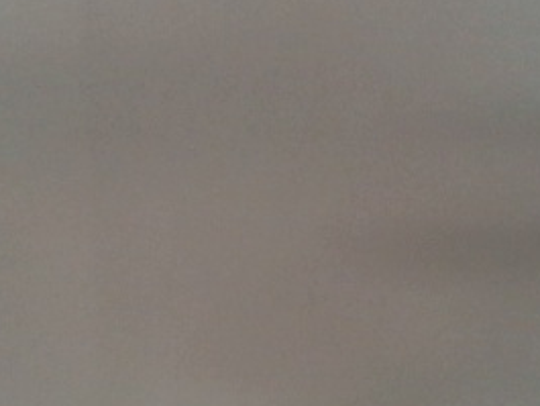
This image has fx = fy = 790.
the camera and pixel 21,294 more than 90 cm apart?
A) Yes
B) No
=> B) No
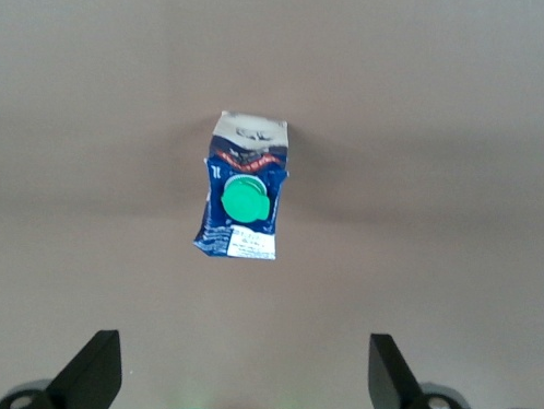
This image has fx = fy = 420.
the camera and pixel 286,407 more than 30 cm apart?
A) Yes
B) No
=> A) Yes
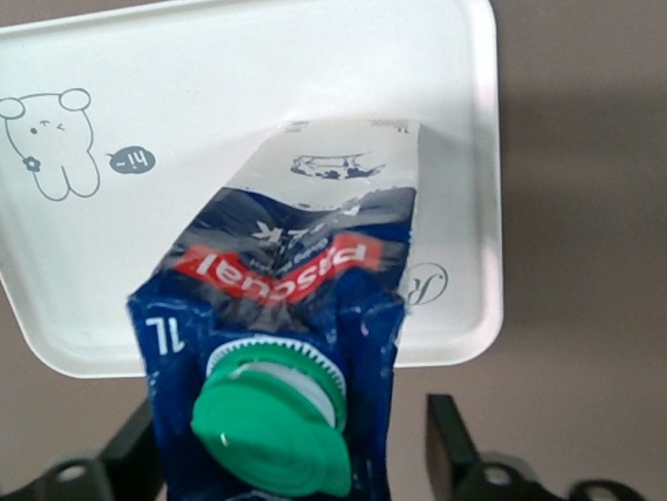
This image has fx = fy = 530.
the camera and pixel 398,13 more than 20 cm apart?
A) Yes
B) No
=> A) Yes
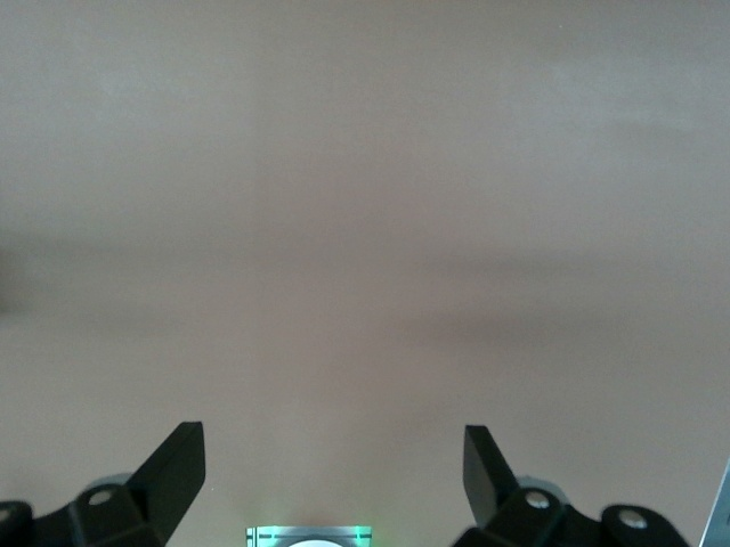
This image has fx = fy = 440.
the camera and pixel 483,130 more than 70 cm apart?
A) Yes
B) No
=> B) No
